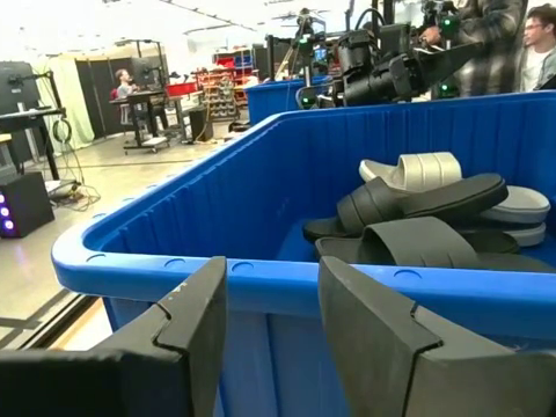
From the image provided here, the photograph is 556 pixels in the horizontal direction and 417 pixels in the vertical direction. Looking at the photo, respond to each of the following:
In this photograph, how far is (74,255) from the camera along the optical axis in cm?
20.7

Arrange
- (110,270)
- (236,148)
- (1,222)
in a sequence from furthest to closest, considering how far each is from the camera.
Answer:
(1,222)
(236,148)
(110,270)

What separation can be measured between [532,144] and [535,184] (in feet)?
0.199

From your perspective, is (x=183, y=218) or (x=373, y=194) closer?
(x=183, y=218)

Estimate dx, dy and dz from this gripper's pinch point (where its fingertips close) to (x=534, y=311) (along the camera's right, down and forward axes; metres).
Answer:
(0.086, 0.015, 0.024)

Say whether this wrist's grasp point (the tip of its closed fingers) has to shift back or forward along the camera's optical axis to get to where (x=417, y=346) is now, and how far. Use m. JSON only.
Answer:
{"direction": "back", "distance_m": 0.048}

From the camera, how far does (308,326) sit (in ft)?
0.588

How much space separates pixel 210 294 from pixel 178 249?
0.272m

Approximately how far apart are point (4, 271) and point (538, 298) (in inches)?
129.68

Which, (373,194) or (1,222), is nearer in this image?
(373,194)

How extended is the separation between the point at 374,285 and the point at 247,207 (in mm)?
414

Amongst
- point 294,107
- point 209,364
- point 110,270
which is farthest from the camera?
point 294,107

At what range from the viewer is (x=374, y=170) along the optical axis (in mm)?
597

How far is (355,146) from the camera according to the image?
0.659 meters

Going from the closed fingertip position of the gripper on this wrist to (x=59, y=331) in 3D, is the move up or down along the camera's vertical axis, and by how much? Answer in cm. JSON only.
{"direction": "down", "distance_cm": 13.7}

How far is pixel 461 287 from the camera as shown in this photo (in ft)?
0.466

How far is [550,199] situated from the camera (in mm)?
563

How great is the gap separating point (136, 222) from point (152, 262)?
101 mm

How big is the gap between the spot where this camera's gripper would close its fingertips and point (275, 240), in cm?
48.7

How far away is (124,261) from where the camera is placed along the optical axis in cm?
19.7

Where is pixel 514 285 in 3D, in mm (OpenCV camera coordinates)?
(85, 28, 142)

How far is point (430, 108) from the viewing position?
61.4 centimetres

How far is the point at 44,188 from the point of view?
11.199ft

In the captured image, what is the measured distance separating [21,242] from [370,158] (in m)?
3.419

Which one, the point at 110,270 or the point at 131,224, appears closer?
the point at 110,270

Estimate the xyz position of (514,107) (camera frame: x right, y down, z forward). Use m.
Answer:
(0.349, -0.150, 0.585)

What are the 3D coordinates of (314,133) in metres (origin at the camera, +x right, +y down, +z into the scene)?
(0.063, -0.132, 0.672)
